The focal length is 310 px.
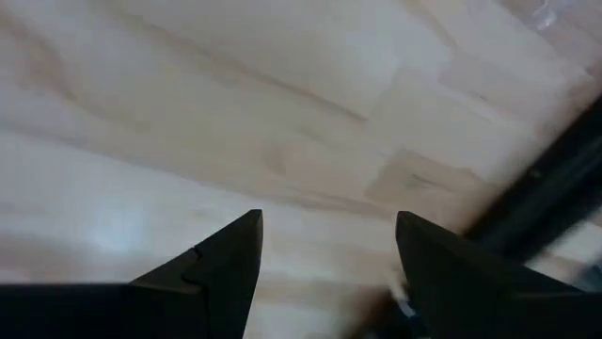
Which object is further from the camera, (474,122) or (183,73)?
(474,122)

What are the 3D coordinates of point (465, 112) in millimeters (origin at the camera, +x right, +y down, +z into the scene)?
(96, -34, 177)

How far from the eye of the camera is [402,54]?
15.1 cm

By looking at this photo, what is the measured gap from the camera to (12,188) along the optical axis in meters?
0.162

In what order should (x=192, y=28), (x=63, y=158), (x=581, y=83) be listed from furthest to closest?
(x=581, y=83)
(x=63, y=158)
(x=192, y=28)

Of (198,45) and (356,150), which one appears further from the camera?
(356,150)

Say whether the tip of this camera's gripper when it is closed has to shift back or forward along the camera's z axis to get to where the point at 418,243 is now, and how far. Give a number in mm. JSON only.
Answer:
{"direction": "back", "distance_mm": 21}

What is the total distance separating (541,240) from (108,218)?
0.313 m

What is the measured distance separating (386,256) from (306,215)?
0.086 metres

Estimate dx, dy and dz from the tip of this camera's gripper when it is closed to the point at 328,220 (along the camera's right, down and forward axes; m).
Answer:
(0.009, 0.016, 0.102)

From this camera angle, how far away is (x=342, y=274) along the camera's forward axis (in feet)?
0.822

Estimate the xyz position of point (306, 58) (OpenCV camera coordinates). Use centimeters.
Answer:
(0.2, -5.4, 14.6)

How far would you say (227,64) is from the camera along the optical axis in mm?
142

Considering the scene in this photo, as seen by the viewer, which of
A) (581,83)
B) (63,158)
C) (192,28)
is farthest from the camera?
(581,83)

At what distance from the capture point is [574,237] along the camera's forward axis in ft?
0.882

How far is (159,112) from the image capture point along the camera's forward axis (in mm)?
150

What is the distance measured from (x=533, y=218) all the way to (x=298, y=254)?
0.178 metres

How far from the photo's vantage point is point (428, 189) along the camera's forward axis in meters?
0.209

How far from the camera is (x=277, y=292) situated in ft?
0.827

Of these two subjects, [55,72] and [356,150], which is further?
[356,150]

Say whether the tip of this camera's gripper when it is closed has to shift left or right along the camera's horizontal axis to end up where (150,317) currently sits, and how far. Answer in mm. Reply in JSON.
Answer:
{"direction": "left", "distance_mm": 32}

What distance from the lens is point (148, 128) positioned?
154mm

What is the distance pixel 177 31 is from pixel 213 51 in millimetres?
17

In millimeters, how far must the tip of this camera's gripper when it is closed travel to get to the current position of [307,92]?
75

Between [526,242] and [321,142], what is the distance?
194 millimetres

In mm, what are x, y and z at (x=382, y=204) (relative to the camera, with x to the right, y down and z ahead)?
(56, 23, 210)

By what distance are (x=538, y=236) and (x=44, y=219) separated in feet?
1.125
